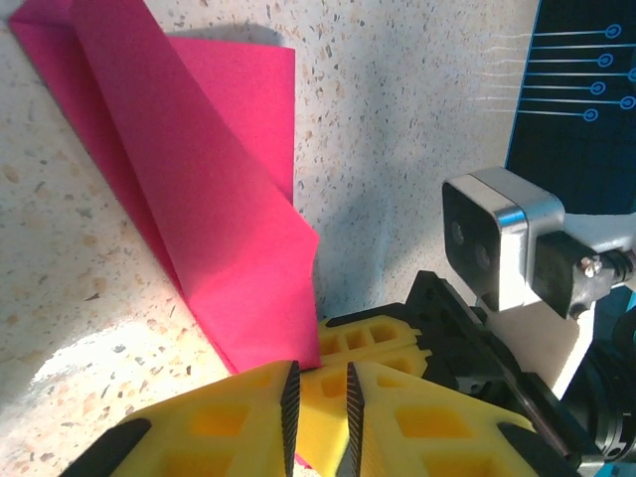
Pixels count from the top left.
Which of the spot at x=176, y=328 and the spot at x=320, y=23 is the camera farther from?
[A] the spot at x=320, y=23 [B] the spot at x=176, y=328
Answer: A
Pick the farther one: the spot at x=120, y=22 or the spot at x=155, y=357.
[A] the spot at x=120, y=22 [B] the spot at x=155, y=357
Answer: B
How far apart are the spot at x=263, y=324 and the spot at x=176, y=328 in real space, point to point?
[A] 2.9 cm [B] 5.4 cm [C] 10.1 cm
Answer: A
